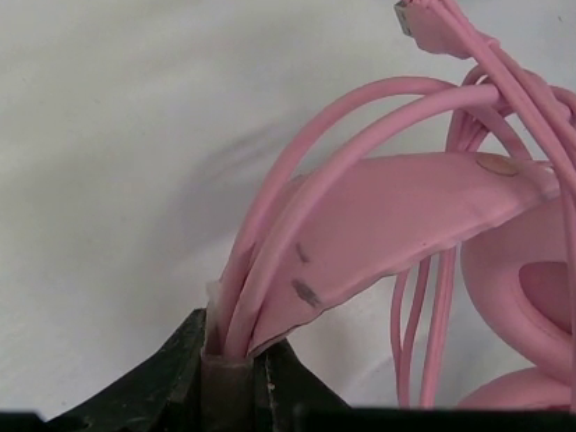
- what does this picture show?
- a gripper holding what looks like a pink headset with its cables, over a pale surface.
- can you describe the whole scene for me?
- a dark gripper at the bottom is holding a pink item that looks like a headset, with two curved tubes over a wide, scuffed strap. pink cables hang around it and a plug sticks out near the top, with rounded pink parts on the right. the background is a plain whitish surface with a soft shadow.
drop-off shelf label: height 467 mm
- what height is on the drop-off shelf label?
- 467 mm
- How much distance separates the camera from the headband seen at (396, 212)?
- 13.1 cm
